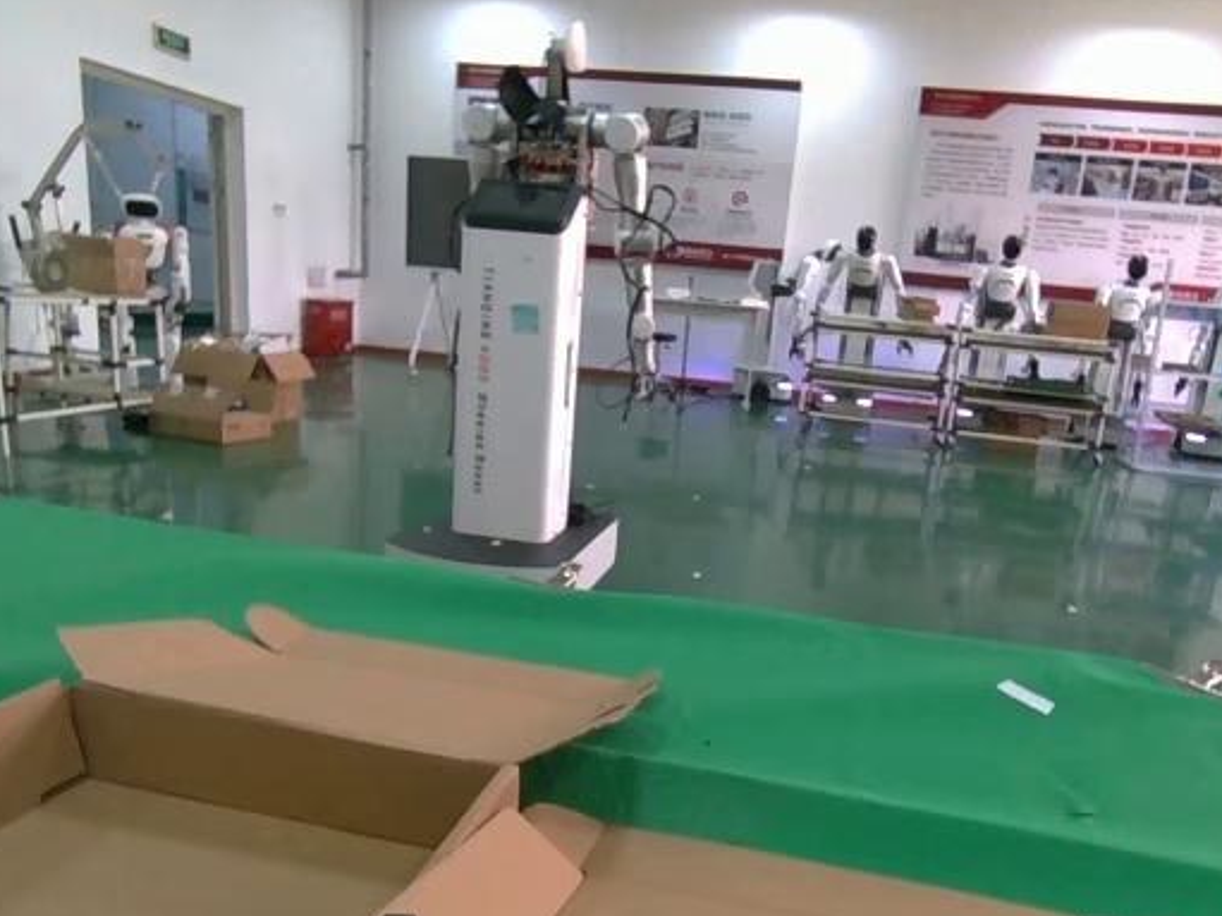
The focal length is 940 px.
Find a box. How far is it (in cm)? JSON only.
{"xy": [1072, 319], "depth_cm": 564.3}
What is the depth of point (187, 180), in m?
5.912
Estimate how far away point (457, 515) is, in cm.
264.4
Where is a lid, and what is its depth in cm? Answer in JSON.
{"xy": [462, 706], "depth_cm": 57.3}
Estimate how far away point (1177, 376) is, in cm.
577.5
